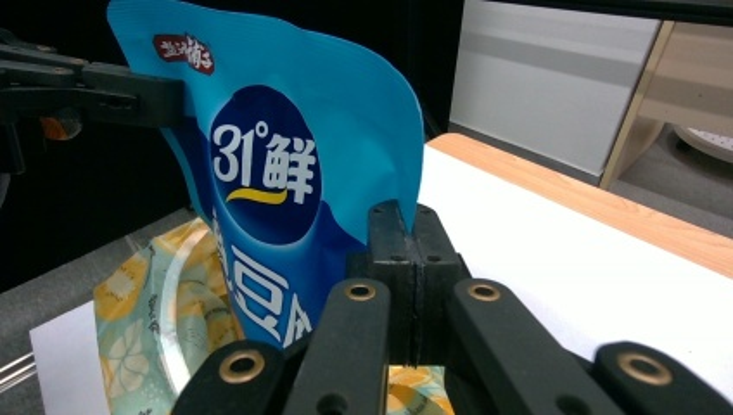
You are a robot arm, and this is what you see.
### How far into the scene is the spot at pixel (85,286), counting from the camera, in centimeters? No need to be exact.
122

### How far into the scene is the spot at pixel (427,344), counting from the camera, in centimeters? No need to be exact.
8

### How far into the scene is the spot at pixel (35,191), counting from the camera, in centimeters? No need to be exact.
100

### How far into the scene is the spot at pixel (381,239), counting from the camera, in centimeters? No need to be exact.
9

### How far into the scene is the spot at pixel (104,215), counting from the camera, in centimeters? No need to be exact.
115

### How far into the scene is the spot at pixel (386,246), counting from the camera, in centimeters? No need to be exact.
9

